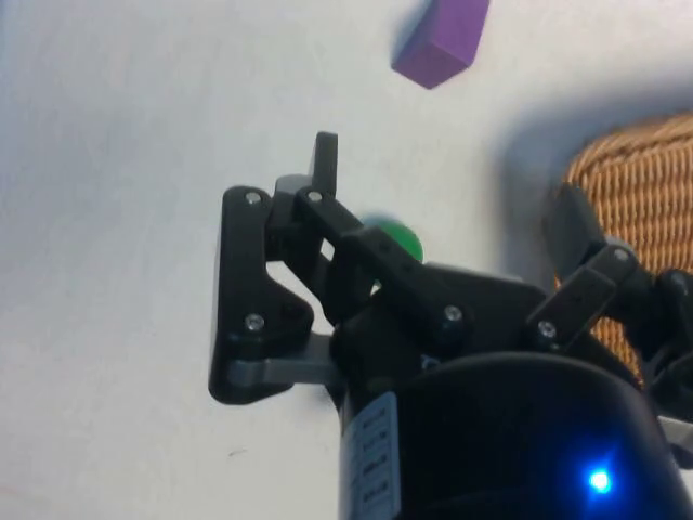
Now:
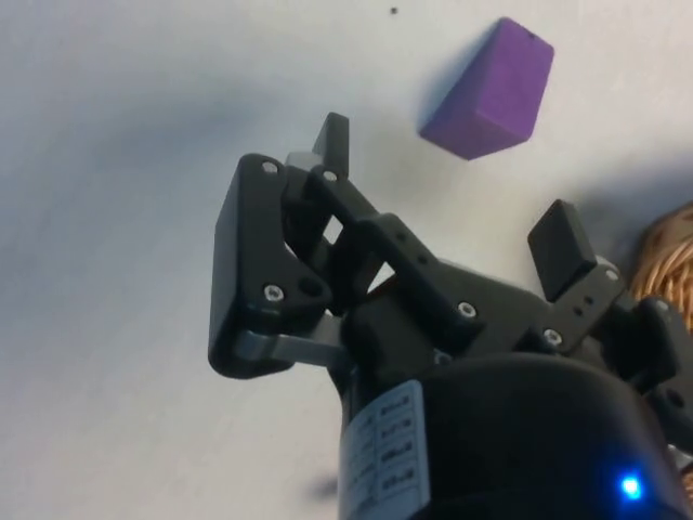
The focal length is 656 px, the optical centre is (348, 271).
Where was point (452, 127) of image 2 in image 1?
[415, 57]
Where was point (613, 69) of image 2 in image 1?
[538, 16]
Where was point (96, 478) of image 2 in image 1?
[132, 377]
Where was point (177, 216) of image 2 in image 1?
[205, 134]
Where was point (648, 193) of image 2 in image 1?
[575, 120]
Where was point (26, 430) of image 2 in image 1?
[77, 328]
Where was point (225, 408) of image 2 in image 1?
hidden
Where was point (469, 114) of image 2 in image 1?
[427, 44]
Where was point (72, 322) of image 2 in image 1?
[120, 227]
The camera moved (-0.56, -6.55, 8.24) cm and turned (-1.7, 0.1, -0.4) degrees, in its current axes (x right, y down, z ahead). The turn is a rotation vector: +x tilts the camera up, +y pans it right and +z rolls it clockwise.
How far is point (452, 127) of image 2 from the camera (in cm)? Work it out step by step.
Same point in image 1: (415, 57)
Lens distortion: small
Without the rotation = (415, 57) rotated by (1.7, -0.1, 0.4) degrees = (416, 36)
Disparity in y = 36 - 127 = -91 px
Pixels from centre = 36 - 271 = -235 px
Depth = (focal length * move down - pixels from centre * move ahead) / disparity = (656 * (-6.55) - (-235) * 8.24) / (-91) = (-4296.8 - (-1936.4)) / (-91) = -2360.4 / (-91) = 25.9 cm
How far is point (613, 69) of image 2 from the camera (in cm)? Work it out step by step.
Same point in image 1: (538, 16)
Lens distortion: small
Without the rotation = (538, 16) rotated by (1.7, -0.1, 0.4) degrees = (541, -5)
Disparity in y = -5 - 69 = -74 px
Pixels from centre = -5 - 271 = -276 px
Depth = (focal length * move down - pixels from centre * move ahead) / disparity = (656 * (-6.55) - (-276) * 8.24) / (-74) = (-4296.8 - (-2274.24)) / (-74) = -2022.56 / (-74) = 27.3 cm
